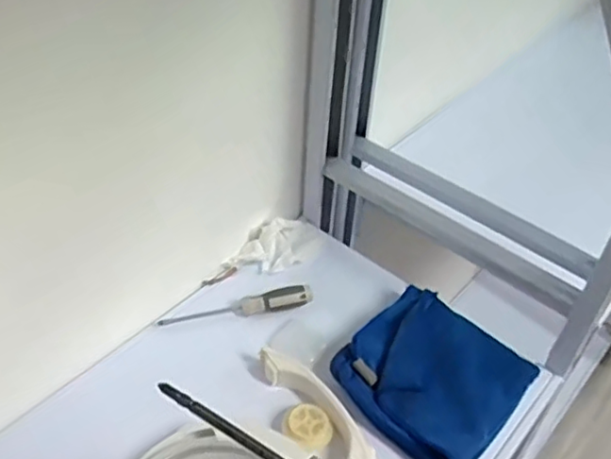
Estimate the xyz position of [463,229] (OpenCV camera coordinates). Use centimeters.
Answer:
(19.5, 0.1, 79.4)

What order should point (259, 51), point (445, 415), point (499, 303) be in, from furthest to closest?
point (499, 303), point (259, 51), point (445, 415)

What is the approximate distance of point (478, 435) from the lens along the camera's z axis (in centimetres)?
65.3

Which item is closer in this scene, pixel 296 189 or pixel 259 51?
pixel 259 51

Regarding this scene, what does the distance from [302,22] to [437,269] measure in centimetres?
62.1

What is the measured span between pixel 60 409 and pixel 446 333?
1.431 ft

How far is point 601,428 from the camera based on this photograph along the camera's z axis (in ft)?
6.354

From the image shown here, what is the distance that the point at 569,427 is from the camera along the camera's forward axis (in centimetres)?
194.8

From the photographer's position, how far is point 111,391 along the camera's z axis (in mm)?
715

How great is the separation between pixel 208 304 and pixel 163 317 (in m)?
0.057

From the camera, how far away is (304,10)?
2.394 ft

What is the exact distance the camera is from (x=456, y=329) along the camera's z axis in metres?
0.749

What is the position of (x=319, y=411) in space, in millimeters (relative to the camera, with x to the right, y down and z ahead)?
(14, 189, 665)

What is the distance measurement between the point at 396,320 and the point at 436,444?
15.3 cm

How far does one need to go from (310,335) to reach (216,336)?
0.112 meters

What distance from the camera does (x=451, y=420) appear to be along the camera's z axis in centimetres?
66.4

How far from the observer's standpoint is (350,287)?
0.821 metres

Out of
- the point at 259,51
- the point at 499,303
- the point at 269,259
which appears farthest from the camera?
the point at 499,303

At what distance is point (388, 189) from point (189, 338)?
0.326m

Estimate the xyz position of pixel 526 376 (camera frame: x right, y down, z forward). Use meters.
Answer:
(0.249, 0.165, 0.721)

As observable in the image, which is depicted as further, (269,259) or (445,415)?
(269,259)

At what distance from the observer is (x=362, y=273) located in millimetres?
849
